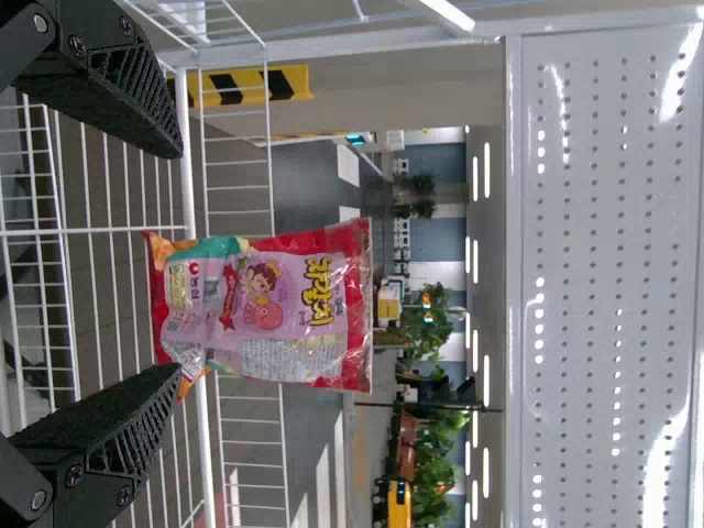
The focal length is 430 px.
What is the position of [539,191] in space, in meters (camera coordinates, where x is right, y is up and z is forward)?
(0.185, 0.067, 0.424)

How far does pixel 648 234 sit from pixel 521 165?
0.453 feet

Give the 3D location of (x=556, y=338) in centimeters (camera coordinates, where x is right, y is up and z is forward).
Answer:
(20.7, -7.9, 43.5)

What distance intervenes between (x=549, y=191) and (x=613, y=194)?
5.9 centimetres

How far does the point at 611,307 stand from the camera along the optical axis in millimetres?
425

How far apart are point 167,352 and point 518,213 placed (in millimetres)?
364

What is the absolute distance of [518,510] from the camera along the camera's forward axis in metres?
0.46

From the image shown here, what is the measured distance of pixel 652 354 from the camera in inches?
16.68

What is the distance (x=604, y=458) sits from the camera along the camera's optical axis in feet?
1.44

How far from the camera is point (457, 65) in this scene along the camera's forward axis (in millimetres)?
1378

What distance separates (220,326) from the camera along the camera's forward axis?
0.39 metres

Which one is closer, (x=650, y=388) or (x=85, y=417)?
(x=85, y=417)

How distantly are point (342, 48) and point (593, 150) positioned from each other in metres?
0.27

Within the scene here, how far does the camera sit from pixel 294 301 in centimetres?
39.8

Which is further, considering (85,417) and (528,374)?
(528,374)

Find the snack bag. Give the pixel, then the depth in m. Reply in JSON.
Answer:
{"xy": [265, 303], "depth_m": 0.396}

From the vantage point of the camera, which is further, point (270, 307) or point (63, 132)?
point (63, 132)

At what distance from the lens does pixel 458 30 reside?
400mm
